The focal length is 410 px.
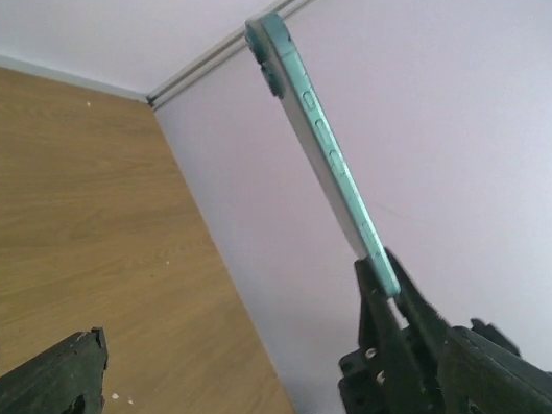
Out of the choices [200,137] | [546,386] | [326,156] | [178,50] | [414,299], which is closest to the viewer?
[546,386]

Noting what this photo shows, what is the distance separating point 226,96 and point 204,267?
0.34 m

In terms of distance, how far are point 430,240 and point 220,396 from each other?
430 mm

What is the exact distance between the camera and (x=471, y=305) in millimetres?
704

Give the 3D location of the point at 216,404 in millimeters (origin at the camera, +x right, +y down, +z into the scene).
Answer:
(-85, 282, 579)

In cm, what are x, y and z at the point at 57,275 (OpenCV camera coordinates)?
(-24.4, 7.7, 45.0)

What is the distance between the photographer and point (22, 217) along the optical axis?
44.3cm

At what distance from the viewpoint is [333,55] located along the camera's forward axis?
74.0cm

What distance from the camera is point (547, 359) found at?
0.68 m

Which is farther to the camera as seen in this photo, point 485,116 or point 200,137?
point 200,137

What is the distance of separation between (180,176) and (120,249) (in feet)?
0.84

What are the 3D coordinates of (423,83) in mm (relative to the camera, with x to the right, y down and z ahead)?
(249, -209, 697)

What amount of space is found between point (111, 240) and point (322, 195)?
15.17 inches

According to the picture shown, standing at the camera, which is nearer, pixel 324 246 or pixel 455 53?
pixel 455 53

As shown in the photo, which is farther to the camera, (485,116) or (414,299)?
(485,116)

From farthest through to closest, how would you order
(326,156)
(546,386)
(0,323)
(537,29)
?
(537,29) > (0,323) > (326,156) > (546,386)

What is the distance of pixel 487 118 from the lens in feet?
2.20

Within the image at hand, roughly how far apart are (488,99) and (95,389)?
726 mm

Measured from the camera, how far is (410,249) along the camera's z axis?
725 mm

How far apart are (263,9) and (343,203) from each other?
0.68 meters

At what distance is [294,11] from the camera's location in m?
0.75

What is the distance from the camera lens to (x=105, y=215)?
1.837 ft

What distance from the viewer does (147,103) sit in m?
0.84
